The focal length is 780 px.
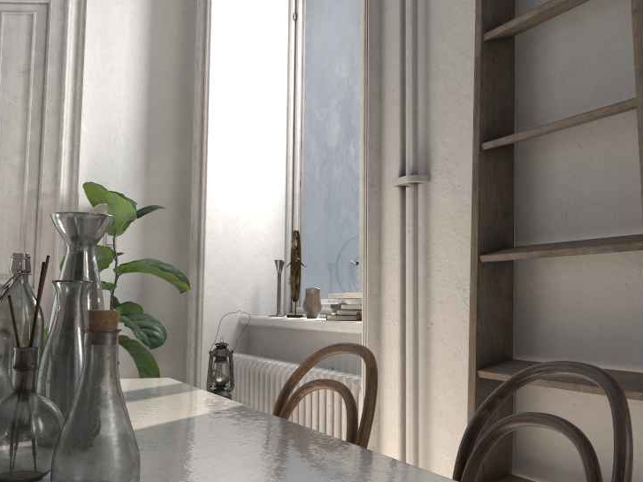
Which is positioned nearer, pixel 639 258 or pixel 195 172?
pixel 639 258

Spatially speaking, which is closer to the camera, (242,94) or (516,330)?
(516,330)

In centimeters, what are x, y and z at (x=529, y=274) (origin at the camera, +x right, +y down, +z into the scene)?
(47, 8, 179)

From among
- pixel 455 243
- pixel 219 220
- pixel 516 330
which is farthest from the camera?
pixel 219 220

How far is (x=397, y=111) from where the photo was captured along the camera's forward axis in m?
2.36

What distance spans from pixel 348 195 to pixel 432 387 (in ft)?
5.78

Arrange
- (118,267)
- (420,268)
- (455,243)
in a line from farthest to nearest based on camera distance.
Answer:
1. (118,267)
2. (420,268)
3. (455,243)

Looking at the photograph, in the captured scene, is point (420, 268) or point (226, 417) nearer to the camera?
point (226, 417)

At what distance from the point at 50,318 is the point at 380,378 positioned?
3.96ft

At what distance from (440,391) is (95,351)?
1.34 m

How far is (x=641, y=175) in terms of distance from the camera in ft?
4.49

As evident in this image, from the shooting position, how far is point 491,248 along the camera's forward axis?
1800 millimetres

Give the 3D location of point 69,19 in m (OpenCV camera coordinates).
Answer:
(-1.39, -1.22, 4.26)

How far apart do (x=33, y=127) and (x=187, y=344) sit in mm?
1458

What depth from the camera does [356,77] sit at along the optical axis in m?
3.74

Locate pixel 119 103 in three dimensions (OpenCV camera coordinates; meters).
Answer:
(-1.13, -0.77, 4.36)

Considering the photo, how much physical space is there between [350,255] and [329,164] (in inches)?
21.0

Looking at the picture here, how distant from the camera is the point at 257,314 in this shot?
423 centimetres

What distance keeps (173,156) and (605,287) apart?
327 centimetres

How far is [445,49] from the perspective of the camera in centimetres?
214

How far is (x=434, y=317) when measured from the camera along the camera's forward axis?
2128 mm

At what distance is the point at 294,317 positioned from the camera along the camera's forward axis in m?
3.72

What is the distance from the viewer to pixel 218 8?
4257 millimetres
